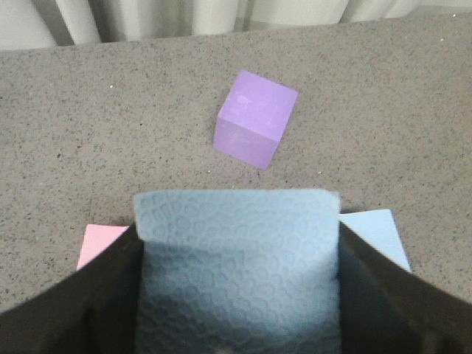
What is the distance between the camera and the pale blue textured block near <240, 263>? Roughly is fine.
Around 10 cm.
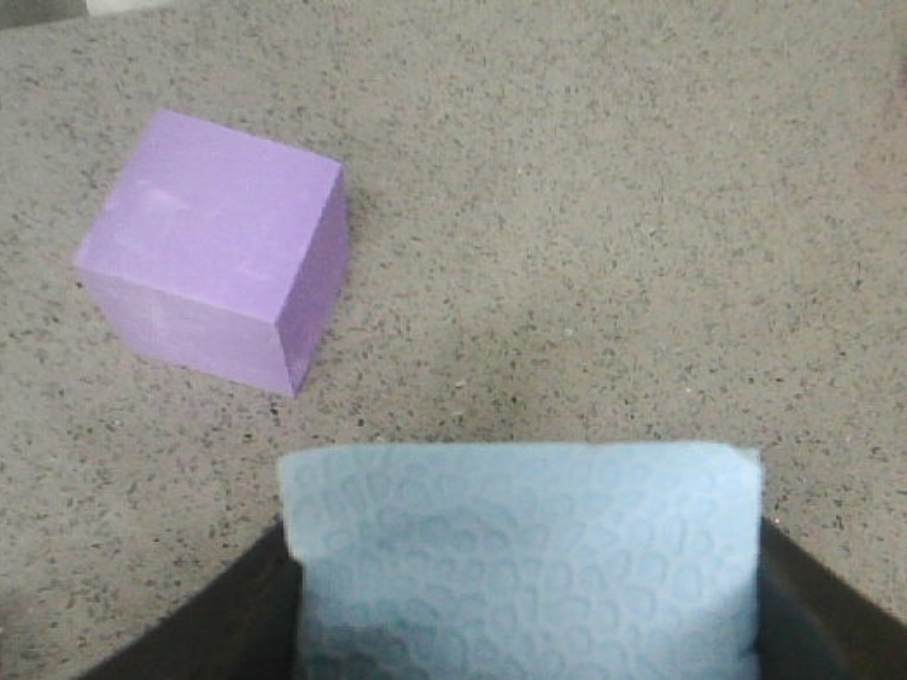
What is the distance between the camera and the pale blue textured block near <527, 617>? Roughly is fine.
Around 10 cm.
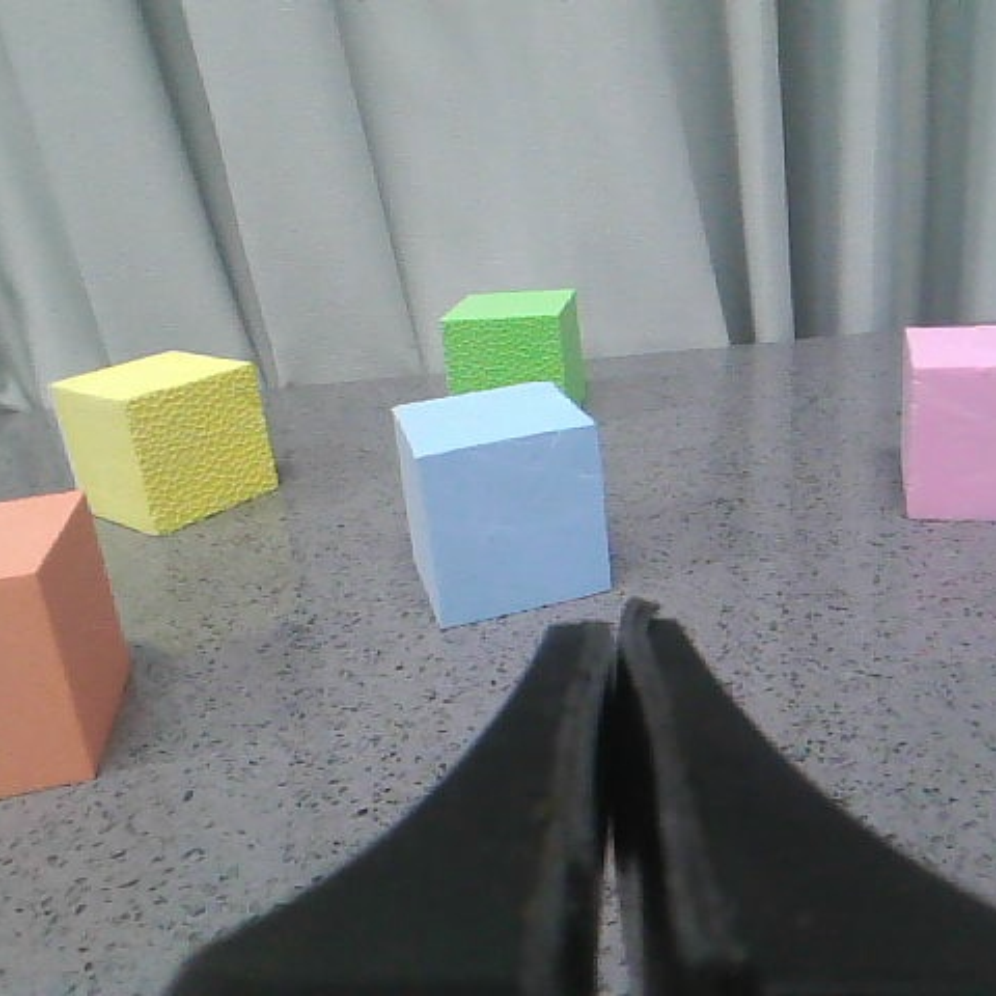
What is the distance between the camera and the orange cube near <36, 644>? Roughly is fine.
Around 26 cm.
